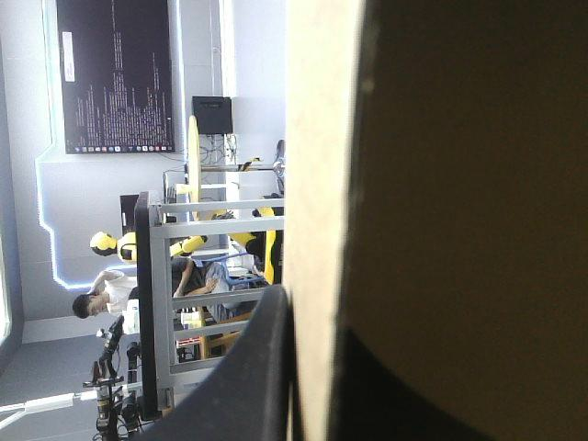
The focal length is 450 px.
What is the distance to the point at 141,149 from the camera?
4.349 meters

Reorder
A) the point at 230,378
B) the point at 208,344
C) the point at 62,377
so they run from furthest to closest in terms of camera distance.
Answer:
the point at 62,377 → the point at 208,344 → the point at 230,378

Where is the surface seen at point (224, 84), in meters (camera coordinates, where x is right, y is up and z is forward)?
(-0.651, 1.128, 4.502)

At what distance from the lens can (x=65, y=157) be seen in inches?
164.75

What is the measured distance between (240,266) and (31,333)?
2438 mm

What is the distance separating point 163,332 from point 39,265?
336.6 cm

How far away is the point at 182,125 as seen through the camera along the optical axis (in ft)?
14.535

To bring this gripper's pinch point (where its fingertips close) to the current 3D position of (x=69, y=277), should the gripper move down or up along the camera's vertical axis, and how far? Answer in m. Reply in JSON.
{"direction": "down", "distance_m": 0.704}

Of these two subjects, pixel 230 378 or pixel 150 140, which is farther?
pixel 150 140

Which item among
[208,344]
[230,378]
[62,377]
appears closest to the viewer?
[230,378]

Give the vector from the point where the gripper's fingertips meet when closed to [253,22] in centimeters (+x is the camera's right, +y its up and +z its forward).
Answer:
(-31.7, 151.8, 374.3)

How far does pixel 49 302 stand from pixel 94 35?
98.28 inches

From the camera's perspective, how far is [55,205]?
4.188 m

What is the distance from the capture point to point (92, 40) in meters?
4.171

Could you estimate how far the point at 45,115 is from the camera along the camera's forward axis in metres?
4.141

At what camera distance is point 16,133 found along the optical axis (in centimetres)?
409.3

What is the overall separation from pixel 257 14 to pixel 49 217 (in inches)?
102.37

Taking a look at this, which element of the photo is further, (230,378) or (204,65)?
(204,65)

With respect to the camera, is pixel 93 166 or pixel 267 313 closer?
pixel 267 313

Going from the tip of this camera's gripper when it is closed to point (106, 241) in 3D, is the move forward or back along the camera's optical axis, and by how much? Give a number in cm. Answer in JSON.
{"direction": "forward", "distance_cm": 276.1}

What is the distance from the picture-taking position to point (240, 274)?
303.2 centimetres

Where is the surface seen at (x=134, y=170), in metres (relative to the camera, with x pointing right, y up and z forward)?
(-1.487, 0.262, 4.350)

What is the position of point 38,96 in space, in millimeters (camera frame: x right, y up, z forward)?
(-2262, 915, 4117)

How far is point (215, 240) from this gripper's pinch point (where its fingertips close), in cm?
344.7

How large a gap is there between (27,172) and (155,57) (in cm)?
156.5

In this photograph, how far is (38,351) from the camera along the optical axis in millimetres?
4079

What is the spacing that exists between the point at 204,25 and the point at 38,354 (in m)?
3.380
